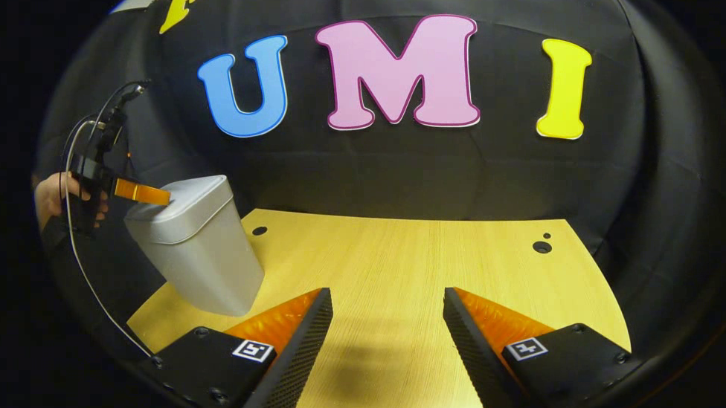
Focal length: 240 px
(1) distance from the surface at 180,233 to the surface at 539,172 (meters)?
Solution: 0.82 meters
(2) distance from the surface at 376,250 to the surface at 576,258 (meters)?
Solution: 0.56 meters
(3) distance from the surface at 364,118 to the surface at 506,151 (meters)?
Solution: 0.37 meters
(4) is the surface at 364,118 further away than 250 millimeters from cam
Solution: yes
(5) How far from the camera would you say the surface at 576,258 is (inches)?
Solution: 17 inches
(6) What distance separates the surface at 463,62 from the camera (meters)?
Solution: 0.40 meters
